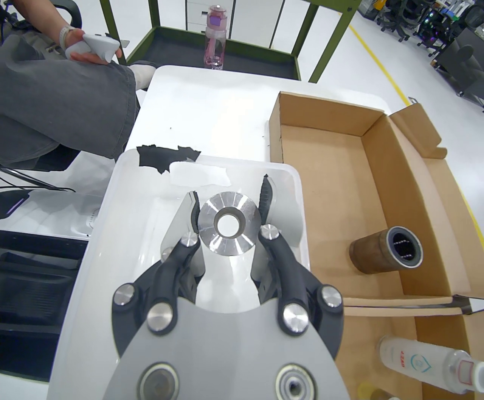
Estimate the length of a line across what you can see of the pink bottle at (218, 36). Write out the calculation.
Physical size ≈ 7.2 cm
Edge pixels: (205, 36), (226, 37)
Size in the image = √((226 - 205)² + (37 - 36)²) = 21 px
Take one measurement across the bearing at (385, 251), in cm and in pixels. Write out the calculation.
Physical size ≈ 5.4 cm
Edge pixels: (383, 229), (388, 272)
Size in the image = √((388 - 383)² + (272 - 229)²) = 43 px
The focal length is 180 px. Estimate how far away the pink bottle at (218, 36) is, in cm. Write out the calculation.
Depth = focal length · physical size / size in the image = 180 · 7.2 / 21 = 61.7 cm
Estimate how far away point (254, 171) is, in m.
0.210
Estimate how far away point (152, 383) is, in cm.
4.3
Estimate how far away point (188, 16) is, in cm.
143.4
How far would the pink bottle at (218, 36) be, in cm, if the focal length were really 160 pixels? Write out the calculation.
Depth = focal length · physical size / size in the image = 160 · 7.2 / 21 = 54.9 cm
